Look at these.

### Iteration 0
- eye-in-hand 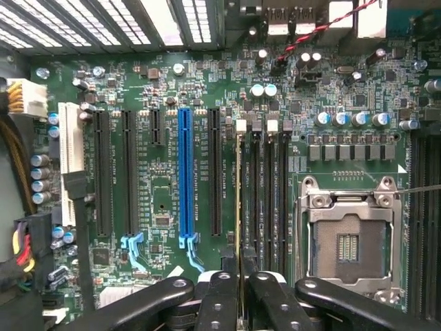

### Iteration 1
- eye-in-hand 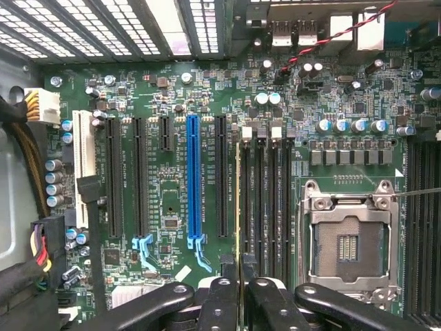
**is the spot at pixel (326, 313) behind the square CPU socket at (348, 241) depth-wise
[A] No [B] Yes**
A

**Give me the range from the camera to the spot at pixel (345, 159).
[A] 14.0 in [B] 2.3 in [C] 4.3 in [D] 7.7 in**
D

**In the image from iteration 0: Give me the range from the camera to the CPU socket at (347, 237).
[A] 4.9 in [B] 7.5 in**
B

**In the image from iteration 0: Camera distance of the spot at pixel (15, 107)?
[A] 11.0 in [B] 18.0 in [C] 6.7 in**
C

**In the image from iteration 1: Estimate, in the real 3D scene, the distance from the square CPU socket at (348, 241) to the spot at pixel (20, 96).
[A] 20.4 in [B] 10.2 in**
B

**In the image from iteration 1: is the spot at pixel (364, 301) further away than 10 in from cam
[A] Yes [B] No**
B

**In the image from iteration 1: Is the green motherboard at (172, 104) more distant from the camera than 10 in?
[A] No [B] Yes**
A

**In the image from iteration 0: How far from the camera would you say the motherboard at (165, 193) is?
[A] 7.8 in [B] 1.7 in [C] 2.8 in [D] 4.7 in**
A

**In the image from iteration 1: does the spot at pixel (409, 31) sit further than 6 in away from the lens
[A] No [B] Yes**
B

